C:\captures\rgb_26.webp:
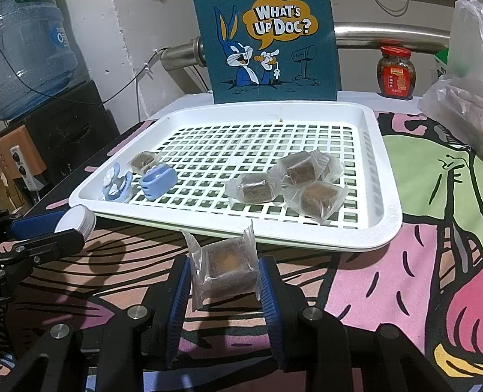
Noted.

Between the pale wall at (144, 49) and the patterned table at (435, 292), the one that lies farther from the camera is the pale wall.
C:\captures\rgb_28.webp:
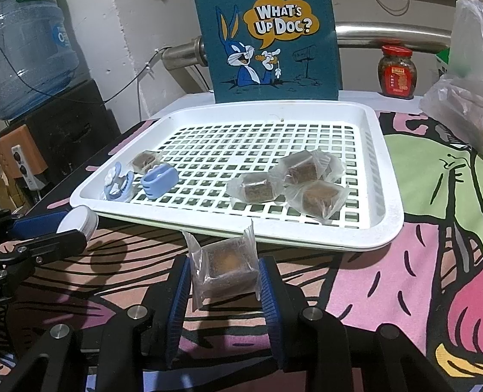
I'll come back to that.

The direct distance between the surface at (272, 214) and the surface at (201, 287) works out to 4.2 in.
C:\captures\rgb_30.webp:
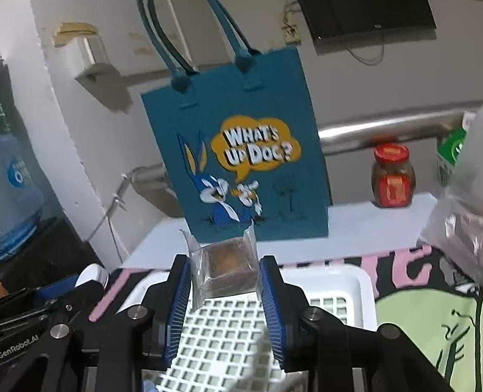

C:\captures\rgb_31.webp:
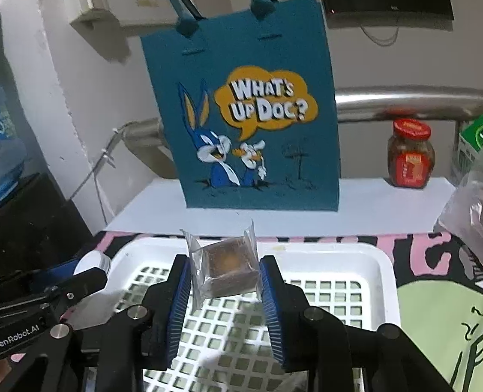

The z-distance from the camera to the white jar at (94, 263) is 7.5 in.
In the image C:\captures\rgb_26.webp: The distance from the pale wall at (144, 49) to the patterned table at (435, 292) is 26.9 in.
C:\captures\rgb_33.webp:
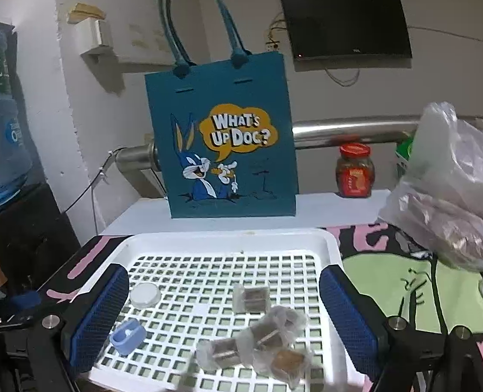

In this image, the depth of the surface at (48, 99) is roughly 17.3 in.
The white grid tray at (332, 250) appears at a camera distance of 12.1 in.
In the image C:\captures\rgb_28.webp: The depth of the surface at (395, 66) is 15.4 in.
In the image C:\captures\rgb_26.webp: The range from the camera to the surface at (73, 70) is 18.3 in.
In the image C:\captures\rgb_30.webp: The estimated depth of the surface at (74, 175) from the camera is 18.8 in.
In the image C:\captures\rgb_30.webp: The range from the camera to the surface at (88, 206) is 20.0 in.
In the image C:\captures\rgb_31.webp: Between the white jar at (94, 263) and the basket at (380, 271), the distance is 10.0 in.
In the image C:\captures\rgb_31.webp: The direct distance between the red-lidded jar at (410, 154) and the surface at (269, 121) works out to 8.7 in.
